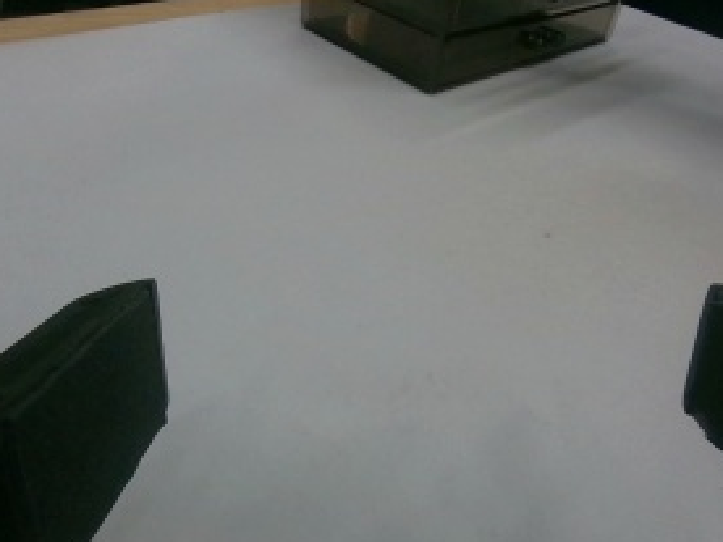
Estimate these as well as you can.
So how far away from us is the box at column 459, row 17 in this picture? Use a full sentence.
Seen from the camera, the box at column 459, row 17 lies at a depth of 33.9 cm.
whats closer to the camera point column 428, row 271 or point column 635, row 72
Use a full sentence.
Of point column 428, row 271 and point column 635, row 72, the lower depth value goes to point column 428, row 271.
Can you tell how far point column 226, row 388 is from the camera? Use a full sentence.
The depth of point column 226, row 388 is 17.7 cm.
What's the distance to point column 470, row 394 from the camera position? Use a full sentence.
The depth of point column 470, row 394 is 18.6 cm.
